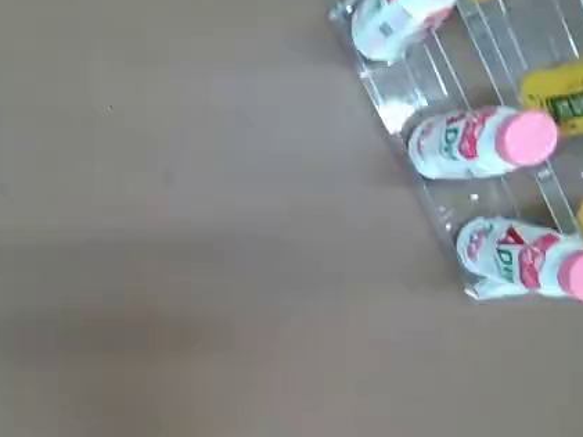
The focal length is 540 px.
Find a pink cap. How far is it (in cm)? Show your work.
Location: (528, 136)
Opposite edges: (527, 111), (527, 165)
Size in the image = 165 - 111 = 54 px
True size ~ 3.9 cm
Distance = focal length * true size / size in the image = 540 * 3.9 / 54 = 39.0 cm
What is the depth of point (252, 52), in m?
0.574
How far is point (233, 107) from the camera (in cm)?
58.7
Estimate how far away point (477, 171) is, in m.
0.459
